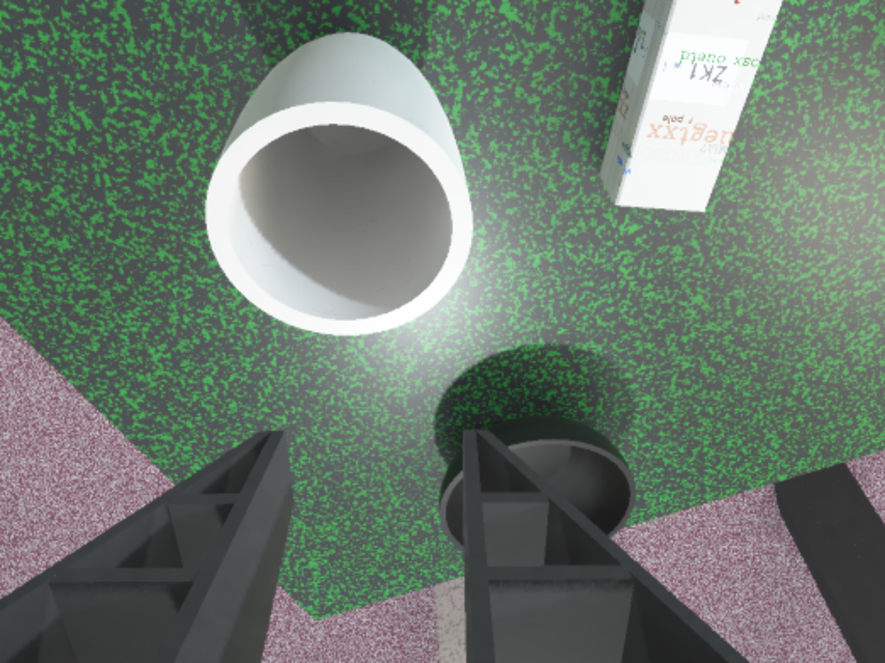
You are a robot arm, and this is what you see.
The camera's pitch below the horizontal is 52°.
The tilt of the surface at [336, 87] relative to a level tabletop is 89°.
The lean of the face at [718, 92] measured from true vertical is 90°.
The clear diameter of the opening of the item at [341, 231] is 0.05 meters.
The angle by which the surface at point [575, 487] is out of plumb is 49°.
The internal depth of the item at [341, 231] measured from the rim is 0.08 meters.
